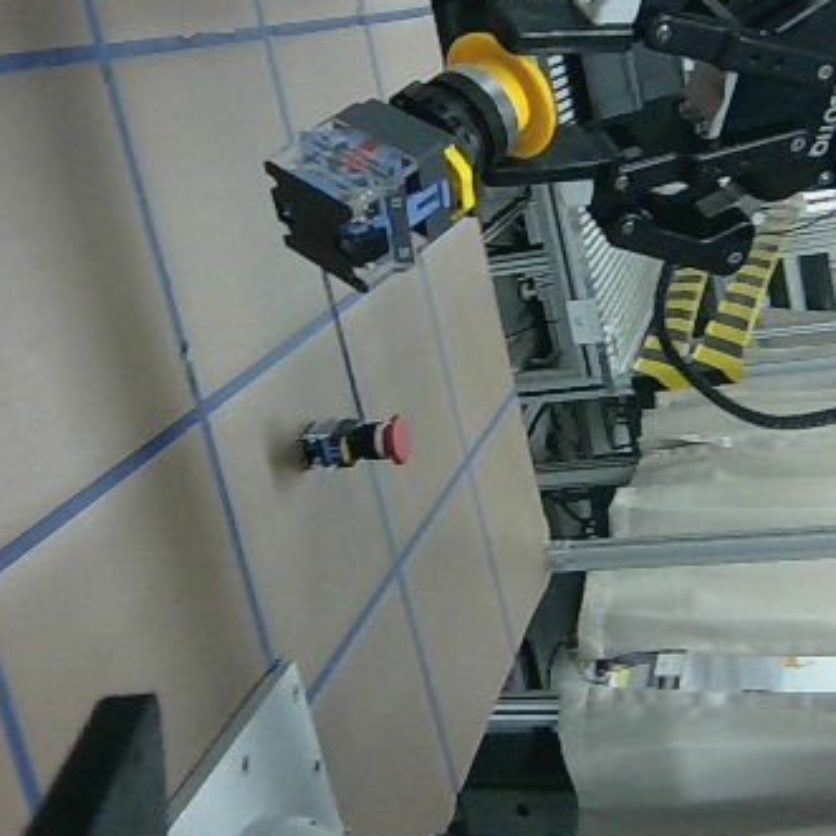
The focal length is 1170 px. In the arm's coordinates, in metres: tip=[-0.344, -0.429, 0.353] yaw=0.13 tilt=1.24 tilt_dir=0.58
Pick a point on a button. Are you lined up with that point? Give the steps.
Button: at (407, 160)
Spot straight below the gripper: left of the picture
Gap right in the picture ≈ 0.143 m
Gap up in the picture ≈ 0.156 m
Picture right, in the arm's axes = (cos(yaw), sin(yaw)) = (cos(0.13), sin(0.13)) = (0.992, 0.130)
Picture up, in the arm's axes = (-sin(yaw), cos(yaw)) = (-0.130, 0.992)
Move = gap right × picture right + gap up × picture up = 0.143 × (0.992, 0.130) + 0.156 × (-0.130, 0.992) = (0.122, 0.173) m
Goal = tip + move = (-0.344, -0.429) + (0.122, 0.173) = (-0.222, -0.256) m
Distance to move = √(0.122² + 0.173²) = 0.212 m
Lined up (within 0.02 m)? 0.212 ≥ 0.02, so no
